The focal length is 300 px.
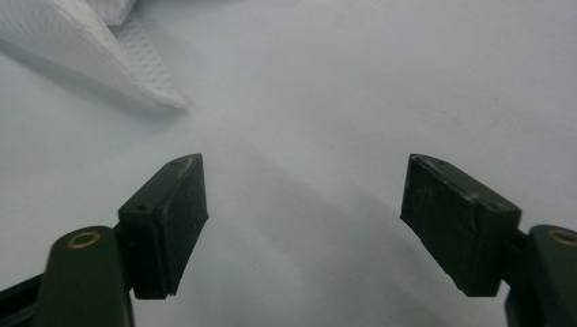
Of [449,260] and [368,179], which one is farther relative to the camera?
[368,179]

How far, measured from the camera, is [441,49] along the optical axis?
0.159 metres

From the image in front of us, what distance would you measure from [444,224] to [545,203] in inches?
2.90

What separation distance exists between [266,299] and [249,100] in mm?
95

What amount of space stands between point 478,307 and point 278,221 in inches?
3.05

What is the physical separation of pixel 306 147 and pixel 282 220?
0.118ft

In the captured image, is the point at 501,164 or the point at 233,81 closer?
the point at 501,164

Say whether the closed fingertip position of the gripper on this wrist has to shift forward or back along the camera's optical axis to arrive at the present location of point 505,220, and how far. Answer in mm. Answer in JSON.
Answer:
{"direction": "back", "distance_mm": 48}

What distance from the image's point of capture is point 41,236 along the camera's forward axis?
0.420 ft

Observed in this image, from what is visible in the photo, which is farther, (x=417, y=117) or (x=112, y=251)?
(x=417, y=117)

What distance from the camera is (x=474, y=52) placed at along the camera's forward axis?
15.6 centimetres

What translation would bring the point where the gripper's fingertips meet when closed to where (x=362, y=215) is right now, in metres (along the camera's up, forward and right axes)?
(-0.015, 0.008, 0.022)

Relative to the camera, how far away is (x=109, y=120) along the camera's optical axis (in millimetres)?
155

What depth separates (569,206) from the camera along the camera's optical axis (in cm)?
11.5

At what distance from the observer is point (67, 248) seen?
6.1 cm

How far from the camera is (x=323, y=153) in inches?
5.36

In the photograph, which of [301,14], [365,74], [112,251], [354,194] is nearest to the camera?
[112,251]

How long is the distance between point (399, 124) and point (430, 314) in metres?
0.080

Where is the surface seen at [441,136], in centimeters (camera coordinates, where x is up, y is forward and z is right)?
(1.2, 13.5, 7.0)

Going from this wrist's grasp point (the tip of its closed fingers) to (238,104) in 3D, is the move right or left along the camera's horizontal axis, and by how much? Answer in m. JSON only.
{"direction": "left", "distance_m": 0.034}

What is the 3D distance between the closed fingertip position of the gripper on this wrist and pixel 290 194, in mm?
19

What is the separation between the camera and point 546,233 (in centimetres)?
6.1

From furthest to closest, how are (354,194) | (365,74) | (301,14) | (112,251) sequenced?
(301,14) > (365,74) > (354,194) > (112,251)

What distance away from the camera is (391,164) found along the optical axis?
5.14 inches

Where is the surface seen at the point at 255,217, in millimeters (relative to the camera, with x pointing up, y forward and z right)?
(-23, 125, -14)

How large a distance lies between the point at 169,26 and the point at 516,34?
201 mm

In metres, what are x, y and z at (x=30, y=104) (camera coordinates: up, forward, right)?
(0.033, 0.165, -0.145)
